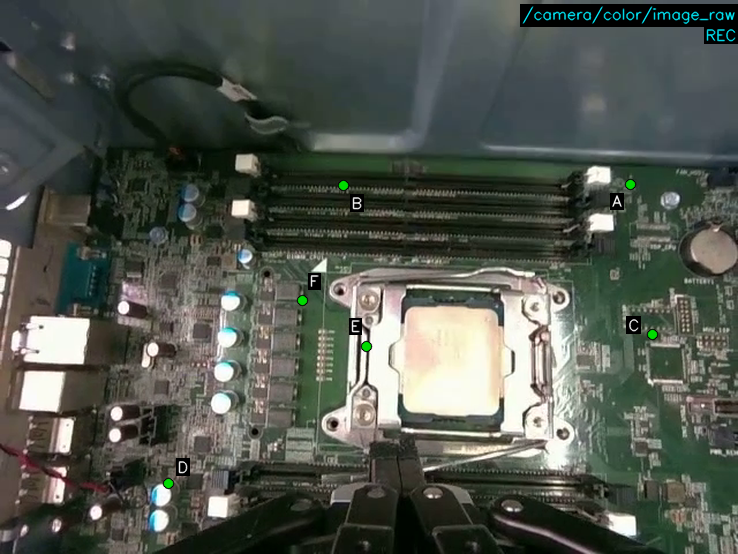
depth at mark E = 18.8 cm
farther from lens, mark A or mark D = mark A
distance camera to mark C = 19.3 cm
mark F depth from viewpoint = 19.6 cm
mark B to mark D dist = 14.2 cm
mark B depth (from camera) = 20.3 cm
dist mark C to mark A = 6.8 cm
